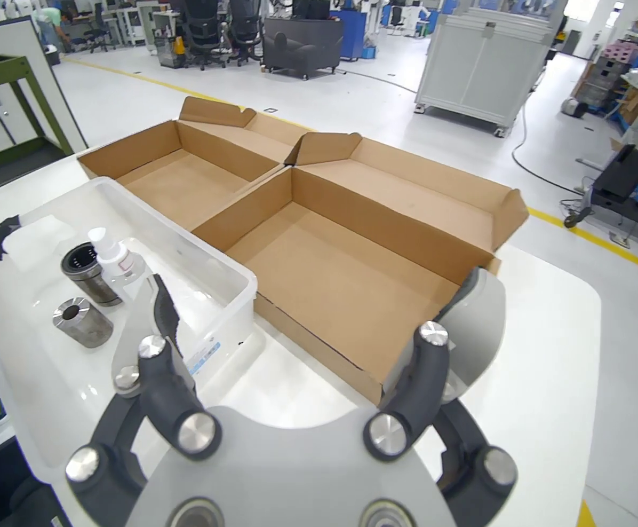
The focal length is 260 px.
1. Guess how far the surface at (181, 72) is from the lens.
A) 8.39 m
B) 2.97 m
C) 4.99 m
B
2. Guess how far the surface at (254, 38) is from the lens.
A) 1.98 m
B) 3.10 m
B
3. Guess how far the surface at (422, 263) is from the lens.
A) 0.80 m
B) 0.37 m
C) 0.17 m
B
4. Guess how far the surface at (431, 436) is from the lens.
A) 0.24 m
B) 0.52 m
A
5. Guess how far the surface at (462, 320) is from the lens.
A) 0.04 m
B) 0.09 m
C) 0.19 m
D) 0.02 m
B
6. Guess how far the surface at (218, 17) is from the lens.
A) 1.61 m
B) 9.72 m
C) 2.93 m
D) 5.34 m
C
